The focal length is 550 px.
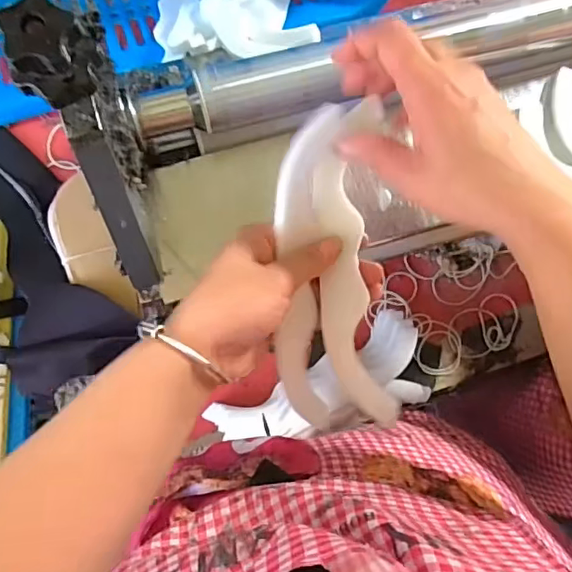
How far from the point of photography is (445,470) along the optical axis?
1.252 feet

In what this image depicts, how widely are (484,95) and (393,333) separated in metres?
0.306

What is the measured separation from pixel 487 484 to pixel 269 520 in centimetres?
19.0

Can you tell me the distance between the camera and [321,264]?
35.9 cm

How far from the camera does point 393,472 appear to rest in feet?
1.189

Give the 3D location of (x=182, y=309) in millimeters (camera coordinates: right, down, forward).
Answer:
(-58, 14, 317)

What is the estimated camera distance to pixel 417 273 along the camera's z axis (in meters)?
0.606

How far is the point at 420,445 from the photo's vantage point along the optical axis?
1.365 ft

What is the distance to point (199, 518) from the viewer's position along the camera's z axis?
29.0 cm

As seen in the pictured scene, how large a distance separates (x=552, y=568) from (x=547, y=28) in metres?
0.366

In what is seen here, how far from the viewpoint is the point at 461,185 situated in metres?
0.285

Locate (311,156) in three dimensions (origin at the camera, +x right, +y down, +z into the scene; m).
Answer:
(0.017, -0.079, 0.341)

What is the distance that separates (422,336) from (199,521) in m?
0.371

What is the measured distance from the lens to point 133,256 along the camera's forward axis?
374mm

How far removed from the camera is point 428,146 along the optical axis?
0.944 feet

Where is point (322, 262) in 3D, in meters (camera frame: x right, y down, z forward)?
(0.025, -0.014, 0.358)

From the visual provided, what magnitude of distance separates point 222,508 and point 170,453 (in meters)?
0.046

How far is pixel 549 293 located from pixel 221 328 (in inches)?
7.06
